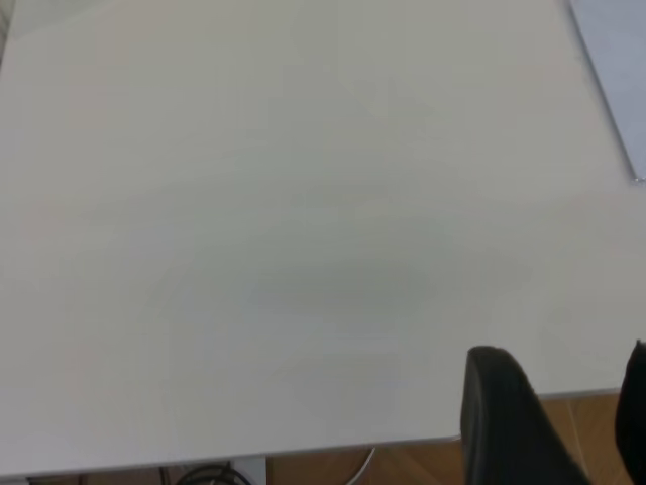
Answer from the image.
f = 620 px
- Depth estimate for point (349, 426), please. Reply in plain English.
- 43.5 cm, roughly.
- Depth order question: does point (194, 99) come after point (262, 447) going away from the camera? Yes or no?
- Yes
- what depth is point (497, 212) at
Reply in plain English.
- Point (497, 212) sits about 51.4 cm away.
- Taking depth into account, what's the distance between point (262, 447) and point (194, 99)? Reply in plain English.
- About 32.9 cm, straight-line.
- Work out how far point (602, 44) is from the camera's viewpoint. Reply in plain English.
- Point (602, 44) sits about 58.3 cm away.
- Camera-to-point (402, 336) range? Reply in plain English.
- Close to 46.6 cm.
